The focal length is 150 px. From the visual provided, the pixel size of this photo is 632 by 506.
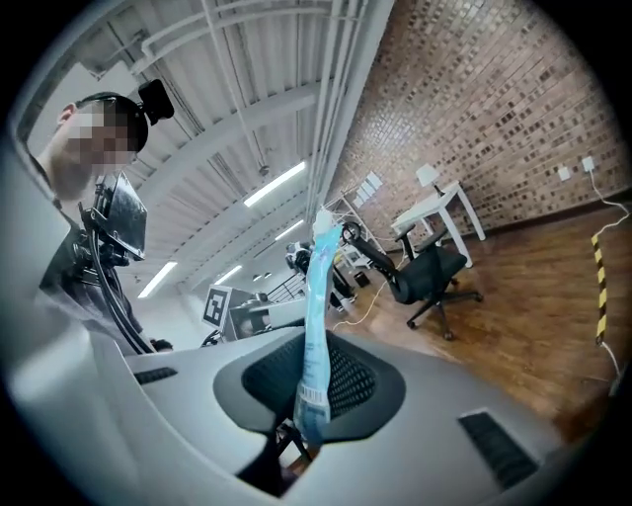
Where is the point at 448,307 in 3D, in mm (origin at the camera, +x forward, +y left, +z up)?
(954, -1113, -480)

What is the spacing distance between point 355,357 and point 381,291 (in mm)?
2308

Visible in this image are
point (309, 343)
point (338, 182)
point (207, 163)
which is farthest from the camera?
point (338, 182)

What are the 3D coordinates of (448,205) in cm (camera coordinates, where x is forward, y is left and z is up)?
(137.5, -157.5, 54.5)

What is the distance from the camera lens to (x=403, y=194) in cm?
197.2

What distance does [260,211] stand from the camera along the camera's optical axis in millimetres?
3853

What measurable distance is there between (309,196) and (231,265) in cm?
342.0

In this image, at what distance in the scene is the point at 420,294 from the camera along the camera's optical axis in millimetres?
854

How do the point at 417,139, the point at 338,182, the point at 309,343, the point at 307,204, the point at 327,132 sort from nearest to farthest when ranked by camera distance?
1. the point at 309,343
2. the point at 417,139
3. the point at 327,132
4. the point at 338,182
5. the point at 307,204

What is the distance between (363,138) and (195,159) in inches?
89.57

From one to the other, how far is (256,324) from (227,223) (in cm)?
319.7

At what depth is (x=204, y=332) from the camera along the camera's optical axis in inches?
133.14

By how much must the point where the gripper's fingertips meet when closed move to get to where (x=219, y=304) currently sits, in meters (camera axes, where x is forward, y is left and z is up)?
(0.095, 0.145, -0.032)

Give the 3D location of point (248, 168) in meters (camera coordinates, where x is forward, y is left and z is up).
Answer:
(2.248, 1.183, 1.431)

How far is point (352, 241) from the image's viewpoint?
40.64 inches

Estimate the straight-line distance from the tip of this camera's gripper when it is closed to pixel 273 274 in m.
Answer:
4.996

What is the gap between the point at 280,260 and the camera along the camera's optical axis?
4.937 metres

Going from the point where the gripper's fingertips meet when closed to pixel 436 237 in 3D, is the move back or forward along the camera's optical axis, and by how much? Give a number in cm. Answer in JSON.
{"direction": "forward", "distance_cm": 59.2}

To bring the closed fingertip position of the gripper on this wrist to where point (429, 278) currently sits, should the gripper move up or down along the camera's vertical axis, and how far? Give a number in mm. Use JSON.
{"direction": "down", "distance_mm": 128}

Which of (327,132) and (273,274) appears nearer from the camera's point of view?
(327,132)

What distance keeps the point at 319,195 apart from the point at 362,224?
1.869 meters

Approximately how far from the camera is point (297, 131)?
217.3 cm

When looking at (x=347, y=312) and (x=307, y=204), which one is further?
(x=307, y=204)

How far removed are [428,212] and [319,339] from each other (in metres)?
1.659

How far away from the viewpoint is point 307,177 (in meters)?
3.849

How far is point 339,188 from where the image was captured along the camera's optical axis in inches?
136.47

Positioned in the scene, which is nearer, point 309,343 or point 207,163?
point 309,343
